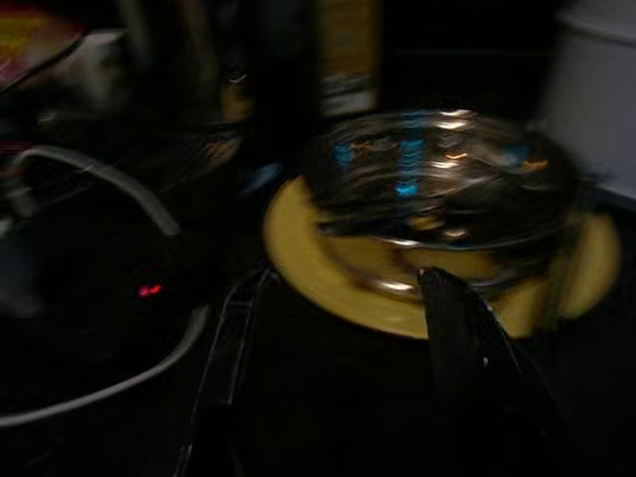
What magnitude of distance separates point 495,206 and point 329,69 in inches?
10.80

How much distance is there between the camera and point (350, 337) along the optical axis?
22.9 centimetres

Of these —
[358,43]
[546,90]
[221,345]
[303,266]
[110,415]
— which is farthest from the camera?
[358,43]

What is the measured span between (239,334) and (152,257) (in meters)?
0.200

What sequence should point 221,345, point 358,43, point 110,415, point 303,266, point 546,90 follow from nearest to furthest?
point 221,345
point 110,415
point 303,266
point 546,90
point 358,43

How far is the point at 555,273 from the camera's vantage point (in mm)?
228

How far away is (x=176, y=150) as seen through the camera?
37.3cm

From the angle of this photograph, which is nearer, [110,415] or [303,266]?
[110,415]

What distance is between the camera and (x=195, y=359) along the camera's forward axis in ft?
0.748

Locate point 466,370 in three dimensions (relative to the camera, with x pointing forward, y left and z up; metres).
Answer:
(0.077, -0.028, -0.026)

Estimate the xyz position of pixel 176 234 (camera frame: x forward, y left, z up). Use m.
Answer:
(0.280, 0.100, 0.000)

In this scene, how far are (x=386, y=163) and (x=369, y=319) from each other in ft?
0.441

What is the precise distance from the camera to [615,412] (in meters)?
0.183

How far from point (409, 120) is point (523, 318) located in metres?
0.177

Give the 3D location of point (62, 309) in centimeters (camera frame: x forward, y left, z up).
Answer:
(22.3, 14.3, -4.2)

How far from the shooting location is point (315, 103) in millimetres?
472

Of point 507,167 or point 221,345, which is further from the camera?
point 507,167

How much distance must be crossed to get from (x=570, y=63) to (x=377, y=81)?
0.213m

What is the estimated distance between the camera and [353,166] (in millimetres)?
301

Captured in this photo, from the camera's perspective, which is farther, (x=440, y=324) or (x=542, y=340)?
(x=542, y=340)

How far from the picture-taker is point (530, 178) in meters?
0.263

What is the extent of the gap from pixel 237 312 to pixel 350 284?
17.0 cm

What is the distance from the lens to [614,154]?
29.8 cm
